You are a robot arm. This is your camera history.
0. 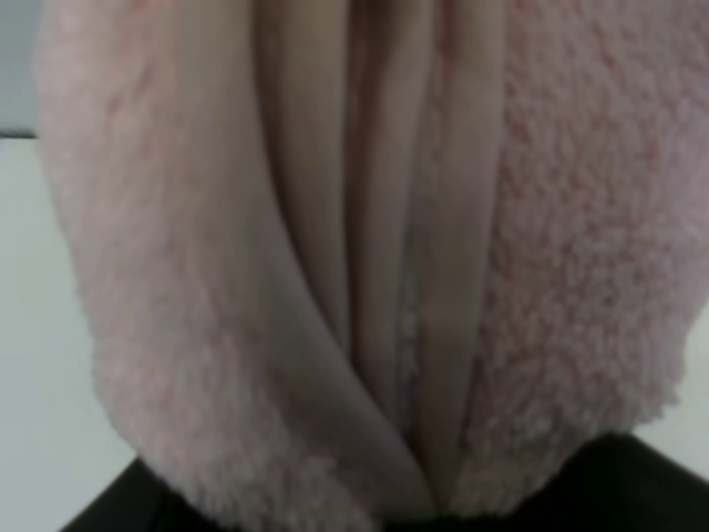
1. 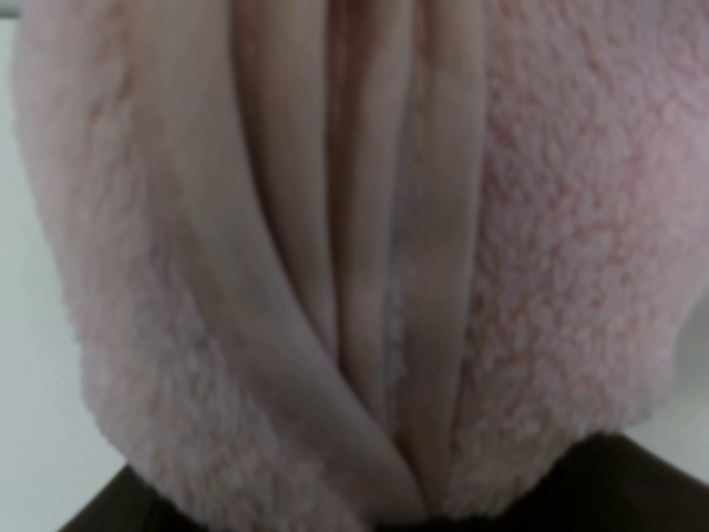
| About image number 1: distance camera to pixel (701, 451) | 15.9 cm. |
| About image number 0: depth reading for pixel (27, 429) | 52.1 cm. |
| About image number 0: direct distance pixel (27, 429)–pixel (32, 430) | 0.6 cm. |
